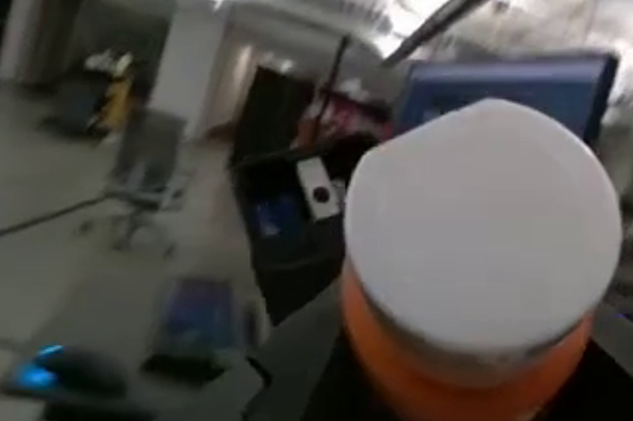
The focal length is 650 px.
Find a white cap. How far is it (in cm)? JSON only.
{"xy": [483, 221], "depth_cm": 6.6}
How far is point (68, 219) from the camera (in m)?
4.016
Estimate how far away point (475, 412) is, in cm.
7.6
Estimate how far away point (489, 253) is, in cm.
6.5
